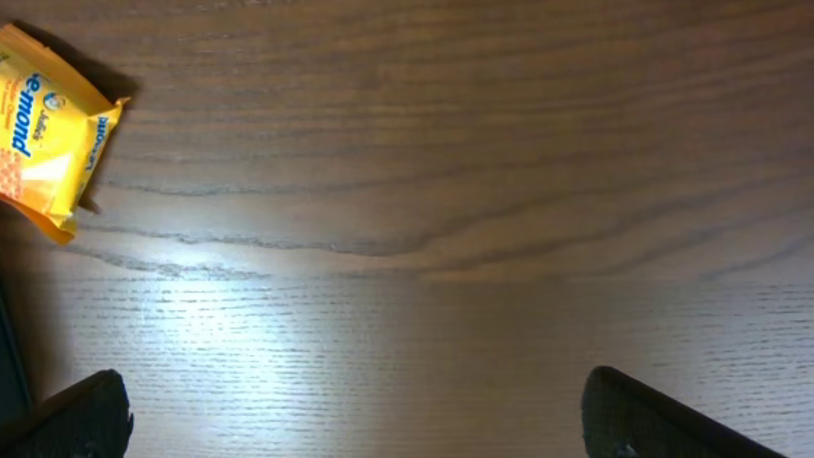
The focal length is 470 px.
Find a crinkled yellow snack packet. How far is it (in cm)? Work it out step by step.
Location: (44, 119)
Edges: (6, 201), (61, 59)
Apparent size = sqrt((61 - 6)^2 + (201 - 59)^2) = 152 px
Real size ≈ 7.0 cm
Distance = focal length * real size / apparent size = 470 * 7.0 / 152 = 21.6 cm
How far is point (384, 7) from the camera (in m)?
0.204
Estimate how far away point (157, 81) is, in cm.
21.8
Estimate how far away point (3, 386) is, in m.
0.262
